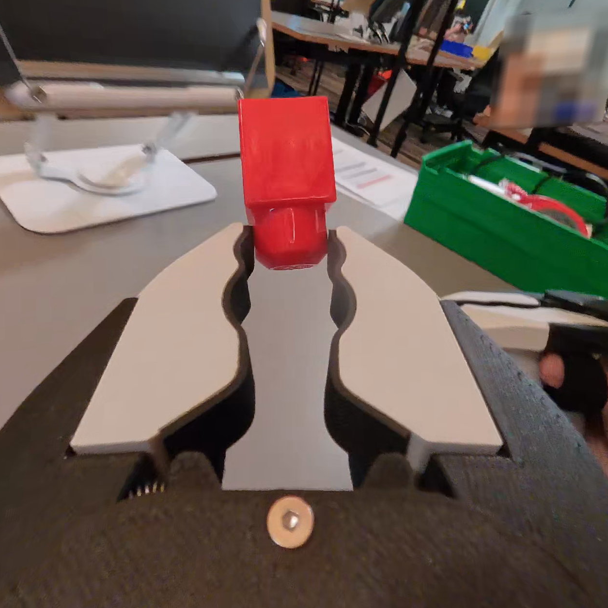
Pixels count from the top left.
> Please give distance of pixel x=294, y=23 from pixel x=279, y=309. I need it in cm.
~268.0 cm
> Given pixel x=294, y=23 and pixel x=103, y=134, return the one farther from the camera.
pixel x=294, y=23
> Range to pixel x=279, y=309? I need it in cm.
~37.8 cm
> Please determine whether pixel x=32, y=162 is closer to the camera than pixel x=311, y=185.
no
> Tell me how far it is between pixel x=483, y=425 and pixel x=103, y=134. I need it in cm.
~64.1 cm
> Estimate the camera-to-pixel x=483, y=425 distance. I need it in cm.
~6.9 cm
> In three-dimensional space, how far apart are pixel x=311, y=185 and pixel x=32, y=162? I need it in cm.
~42.9 cm
